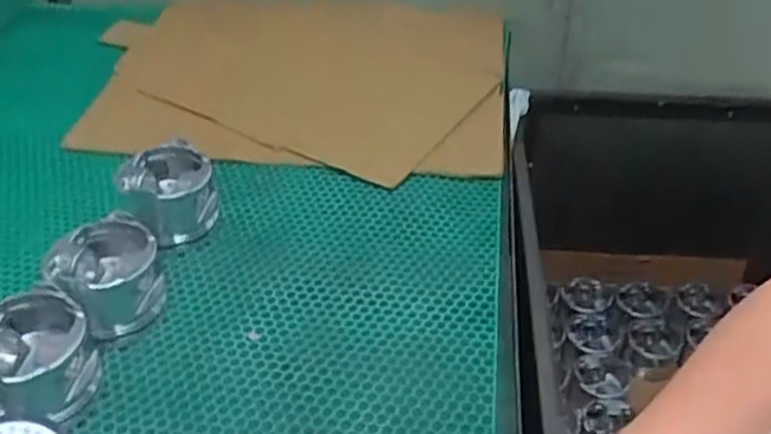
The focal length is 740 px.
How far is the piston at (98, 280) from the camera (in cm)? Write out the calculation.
Edge pixels: (74, 229), (152, 320)
Real size ≈ 11.7 cm
Size in the image = √((152 - 74)² + (320 - 229)²) = 120 px
Depth = focal length · real size / size in the image = 740 · 11.7 / 120 = 72.2 cm
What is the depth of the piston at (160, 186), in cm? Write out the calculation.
Edge pixels: (153, 146), (188, 242)
Real size ≈ 11.7 cm
Size in the image = √((188 - 153)² + (242 - 146)²) = 102 px
Depth = focal length · real size / size in the image = 740 · 11.7 / 102 = 84.9 cm
